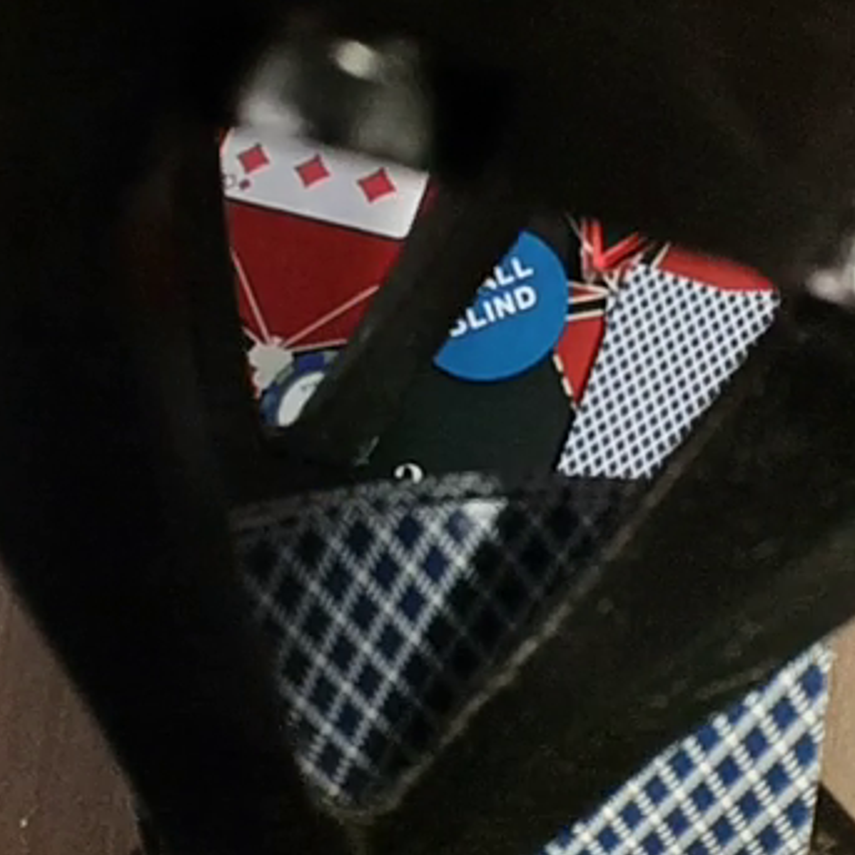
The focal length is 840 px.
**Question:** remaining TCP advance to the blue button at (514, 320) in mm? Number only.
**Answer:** 163

